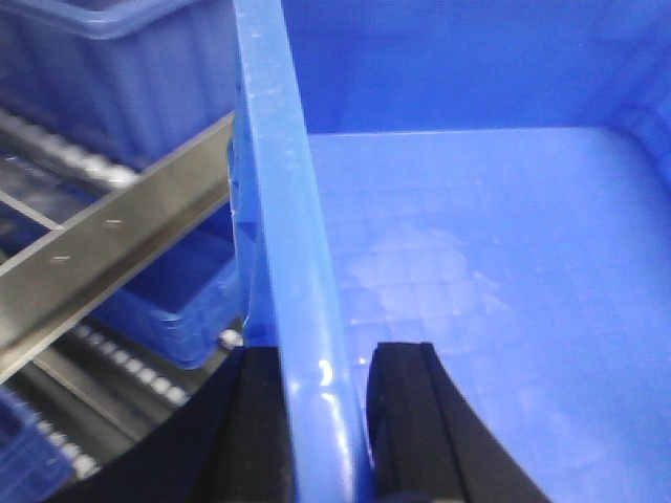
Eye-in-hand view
front-most of the spot at pixel (259, 354), the spot at pixel (438, 191): spot at pixel (259, 354)
depth to the spot at pixel (34, 155) (millimetres): 576
range to the spot at pixel (312, 214) (millimetres): 108
